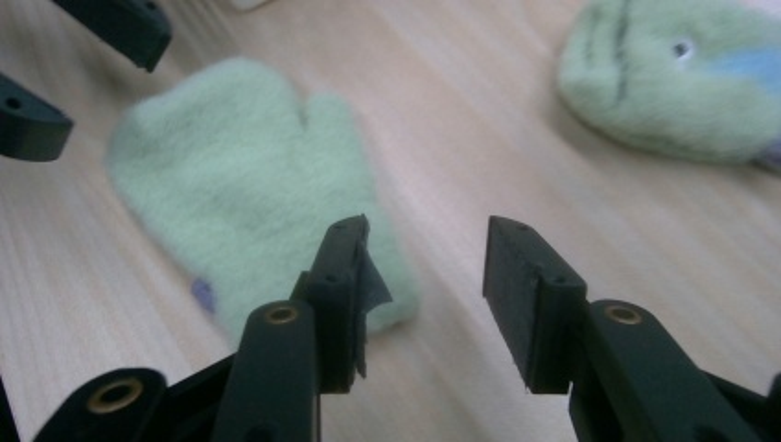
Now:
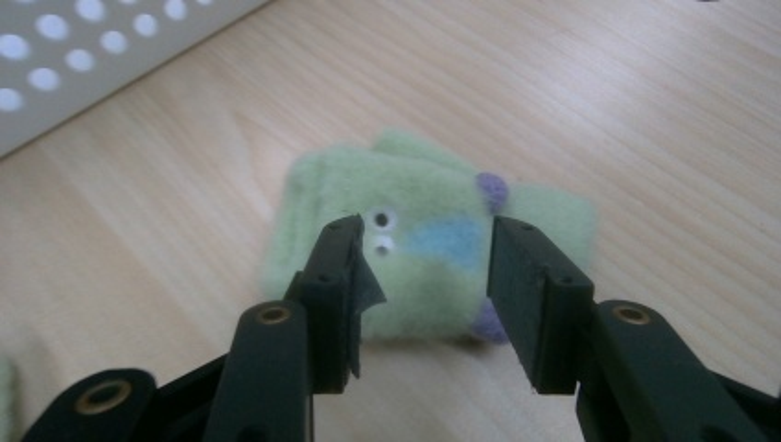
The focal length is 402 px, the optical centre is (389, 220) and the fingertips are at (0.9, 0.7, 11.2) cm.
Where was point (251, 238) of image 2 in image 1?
[530, 64]
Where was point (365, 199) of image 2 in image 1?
[673, 26]
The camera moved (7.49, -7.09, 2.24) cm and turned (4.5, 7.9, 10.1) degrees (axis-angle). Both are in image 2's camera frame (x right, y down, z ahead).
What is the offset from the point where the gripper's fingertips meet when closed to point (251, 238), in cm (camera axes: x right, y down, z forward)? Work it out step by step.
In image 1: (530, 64)
Lens distortion: small
Corrected for the turn = (530, 64) rotated by (-4.5, -7.9, -10.1) degrees = (443, 88)
Parallax in x = 443 - 251 = 192 px
Pixels from centre = 443 - 389 = 54 px
Depth = (focal length * move right - pixels from centre * move ahead) / parallax = (402 * 7.49 - 54 * 2.24) / 192 = (3010.98 - 120.96) / 192 = 2890.02 / 192 = 15.1 cm
Right of the camera = (x - centre x) * depth / focal length = (251 - 389) * 15.1 / 402 = -5.2 cm
Down from the camera = (y - centre y) * depth / focal length = (238 - 220) * 15.1 / 402 = 0.7 cm
From the fingertips = (right, down, depth) - fingertips = (-5.2, 0.7, 15.1) - (0.9, 0.7, 11.2) = (-6.1, 0.0, 3.9) cm
Between the fingers? no
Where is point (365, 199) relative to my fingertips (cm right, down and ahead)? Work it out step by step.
In image 1: (673, 26)
Lens distortion: small
Corrected for the turn = (673, 26) rotated by (-4.5, -7.9, -10.1) degrees = (558, 39)
Parallax in x = 558 - 365 = 193 px
Pixels from centre = 558 - 389 = 169 px
Depth = (focal length * move right - pixels from centre * move ahead) / parallax = (402 * 7.49 - 169 * 2.24) / 193 = (3010.98 - 378.56) / 193 = 2632.42 / 193 = 13.6 cm
Right of the camera = (x - centre x) * depth / focal length = (365 - 389) * 13.6 / 402 = -0.8 cm
Down from the camera = (y - centre y) * depth / focal length = (199 - 220) * 13.6 / 402 = -0.7 cm
From the fingertips = (right, down, depth) - fingertips = (-0.8, -0.7, 13.6) - (0.9, 0.7, 11.2) = (-1.7, -1.4, 2.4) cm
Between the fingers? no
